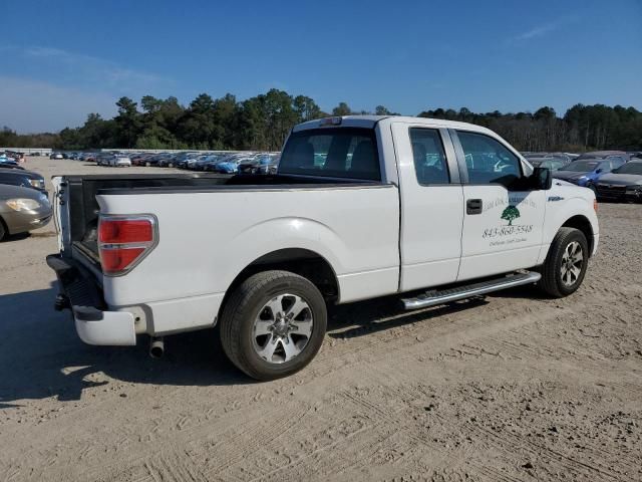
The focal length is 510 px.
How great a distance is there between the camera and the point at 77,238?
448 centimetres

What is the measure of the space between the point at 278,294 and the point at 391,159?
5.08ft

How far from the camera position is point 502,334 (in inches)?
189

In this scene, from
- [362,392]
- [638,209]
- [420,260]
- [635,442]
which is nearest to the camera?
[635,442]

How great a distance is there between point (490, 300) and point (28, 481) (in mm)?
4774

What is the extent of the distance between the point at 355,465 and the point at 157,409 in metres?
1.44

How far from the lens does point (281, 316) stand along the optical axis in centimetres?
373

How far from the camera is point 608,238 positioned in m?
10.4

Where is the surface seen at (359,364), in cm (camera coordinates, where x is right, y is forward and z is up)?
(32, 412, -100)

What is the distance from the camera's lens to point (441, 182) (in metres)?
4.56

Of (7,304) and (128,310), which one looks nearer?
(128,310)

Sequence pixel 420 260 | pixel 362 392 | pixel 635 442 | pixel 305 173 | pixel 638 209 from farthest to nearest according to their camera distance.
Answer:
pixel 638 209 → pixel 305 173 → pixel 420 260 → pixel 362 392 → pixel 635 442

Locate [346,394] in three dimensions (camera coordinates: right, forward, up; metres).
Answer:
(0.18, 3.62, -1.10)

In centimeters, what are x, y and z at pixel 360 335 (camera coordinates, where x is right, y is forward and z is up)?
(37, 473, -89)

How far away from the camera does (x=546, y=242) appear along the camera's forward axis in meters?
5.54

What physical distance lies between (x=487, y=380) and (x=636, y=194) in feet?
59.4

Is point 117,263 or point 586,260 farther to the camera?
point 586,260

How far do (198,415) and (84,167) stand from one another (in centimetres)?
6513

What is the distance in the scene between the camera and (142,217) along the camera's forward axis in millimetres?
3082

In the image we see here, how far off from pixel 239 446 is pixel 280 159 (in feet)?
11.4

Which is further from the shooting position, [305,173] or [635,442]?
[305,173]

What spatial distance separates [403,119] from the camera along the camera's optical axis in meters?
4.52

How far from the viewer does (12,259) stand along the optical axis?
7957 millimetres
